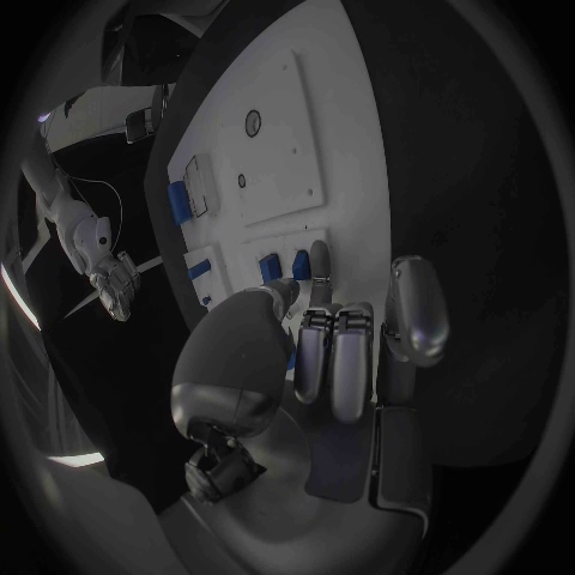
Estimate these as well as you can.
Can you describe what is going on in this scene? A grey robotic hand with jointed fingers reaches over a white surface that holds pale boards and several small blue pieces. Another robotic hand and arm can be seen off to the left, against a dark background. The view is dim and curved, as if through a fisheye lens.
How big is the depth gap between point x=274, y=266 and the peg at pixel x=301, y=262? about 1.0 inches
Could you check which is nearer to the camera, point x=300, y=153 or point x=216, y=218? point x=300, y=153
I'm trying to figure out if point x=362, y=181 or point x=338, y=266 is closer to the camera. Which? point x=362, y=181
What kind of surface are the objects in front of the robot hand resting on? A white tabletop
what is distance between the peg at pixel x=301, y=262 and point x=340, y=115 about 4.2 inches
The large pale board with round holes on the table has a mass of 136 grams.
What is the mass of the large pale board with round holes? Its mass is 136 grams.
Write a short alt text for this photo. A fisheye view from a robot's wrist shows its metallic hand reaching over a white table with boards and small blue pieces.
